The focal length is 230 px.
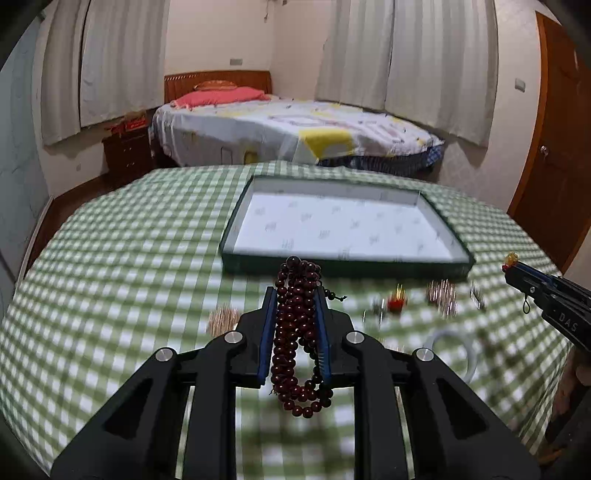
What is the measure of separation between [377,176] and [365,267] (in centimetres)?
43.8

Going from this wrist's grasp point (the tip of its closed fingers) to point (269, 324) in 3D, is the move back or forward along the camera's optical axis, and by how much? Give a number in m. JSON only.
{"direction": "back", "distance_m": 0.044}

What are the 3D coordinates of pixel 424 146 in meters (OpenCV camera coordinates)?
(0.804, -0.576, 1.180)

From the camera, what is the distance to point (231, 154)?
836 millimetres

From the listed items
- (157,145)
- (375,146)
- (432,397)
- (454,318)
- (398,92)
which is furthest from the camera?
(157,145)

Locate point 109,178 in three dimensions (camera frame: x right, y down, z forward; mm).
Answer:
(-1864, -602, 1647)

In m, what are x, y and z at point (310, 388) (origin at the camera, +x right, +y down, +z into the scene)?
(0.007, 0.070, 0.089)

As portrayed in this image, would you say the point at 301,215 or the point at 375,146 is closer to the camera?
the point at 301,215

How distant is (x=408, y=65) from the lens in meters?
1.214

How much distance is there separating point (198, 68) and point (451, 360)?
2848mm

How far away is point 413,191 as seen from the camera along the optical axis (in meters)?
0.402

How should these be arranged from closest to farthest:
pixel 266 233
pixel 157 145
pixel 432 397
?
pixel 432 397
pixel 266 233
pixel 157 145

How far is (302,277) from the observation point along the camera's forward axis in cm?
12.8

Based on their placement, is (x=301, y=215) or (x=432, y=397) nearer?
(x=432, y=397)

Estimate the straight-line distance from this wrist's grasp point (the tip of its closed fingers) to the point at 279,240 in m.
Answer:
0.176

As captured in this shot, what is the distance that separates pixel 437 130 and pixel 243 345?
191.1 cm

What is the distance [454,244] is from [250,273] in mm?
300

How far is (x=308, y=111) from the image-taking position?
44.61 inches

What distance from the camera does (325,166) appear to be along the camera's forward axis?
2.183 ft

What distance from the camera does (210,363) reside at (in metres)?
0.061

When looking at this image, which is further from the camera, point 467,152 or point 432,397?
point 467,152

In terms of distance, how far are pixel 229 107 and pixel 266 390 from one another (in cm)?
168.4

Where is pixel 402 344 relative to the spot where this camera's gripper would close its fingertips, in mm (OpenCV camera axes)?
(104, 68, 55)

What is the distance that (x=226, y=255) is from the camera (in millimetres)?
233

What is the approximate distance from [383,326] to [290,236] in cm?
16.8

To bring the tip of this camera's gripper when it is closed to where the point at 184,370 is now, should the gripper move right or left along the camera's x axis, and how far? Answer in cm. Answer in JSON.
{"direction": "left", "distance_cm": 3.7}

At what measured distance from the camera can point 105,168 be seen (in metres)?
1.634
